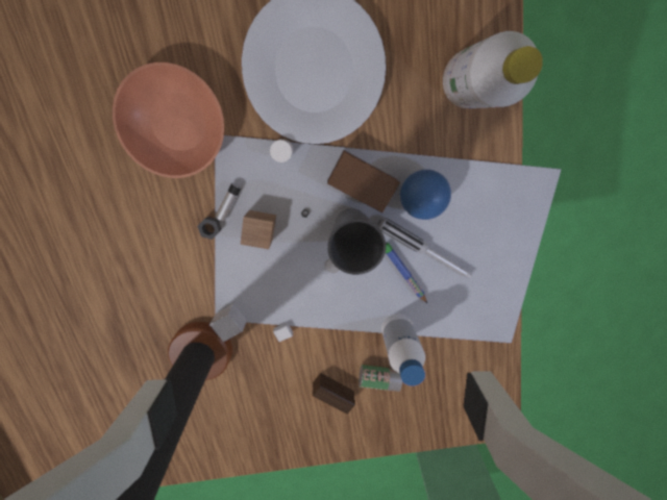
Input: Camera frame question: should the TCP go up or down to point at the ball?
A) down
B) up
Output: B
Input: right shift needed to reach the point at column 269, row 144?
A) Yes
B) No
Output: B
Input: What up/down adjustment of the end effector, in its own frame, centers it on the block seen at column 363, row 181?
A) down 2.3 cm
B) up 2.3 cm
Output: B
Input: How far does the coin seen at column 330, row 267 sit from the gripper fingertips?
A) 61.0 cm
B) 39.9 cm
Output: B
